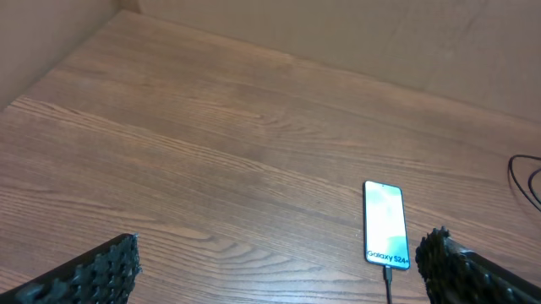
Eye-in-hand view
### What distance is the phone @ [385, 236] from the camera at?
48.0 cm

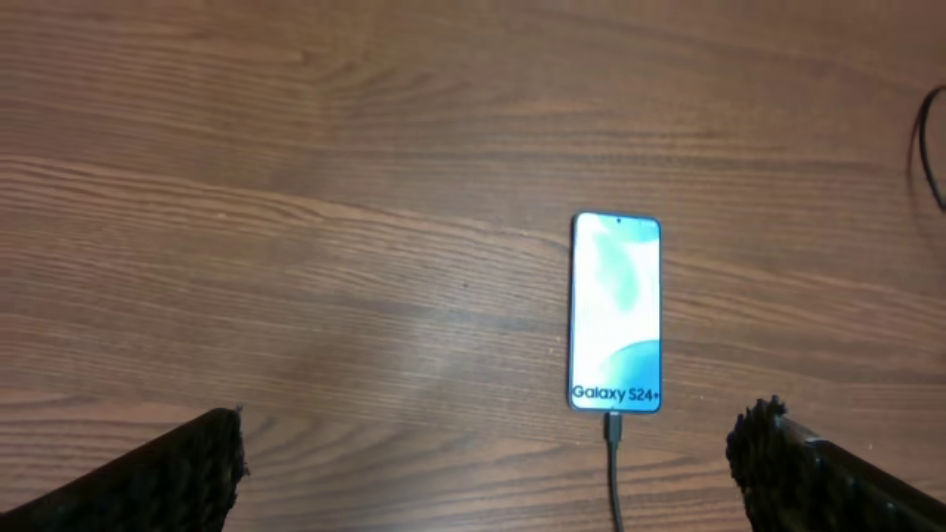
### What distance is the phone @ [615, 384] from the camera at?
37.3 cm

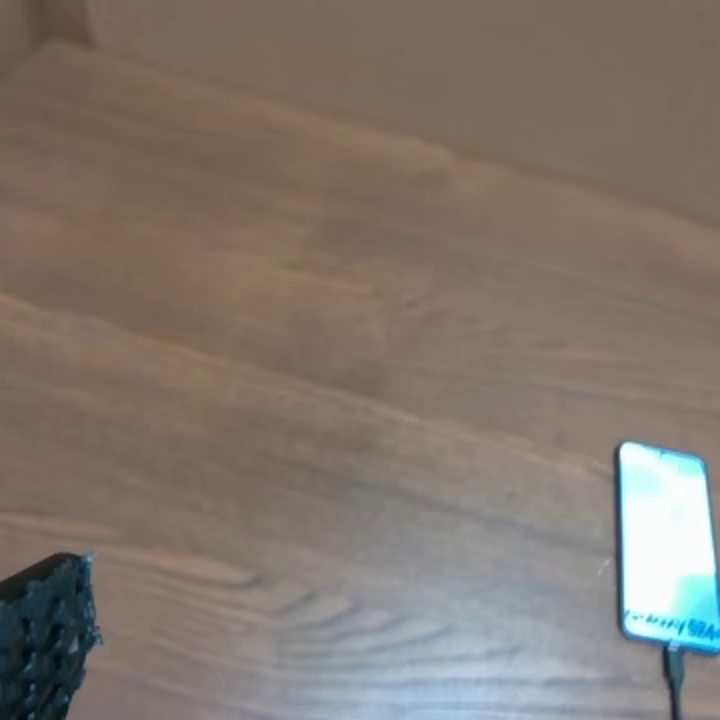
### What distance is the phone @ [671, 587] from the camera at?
47.6 cm

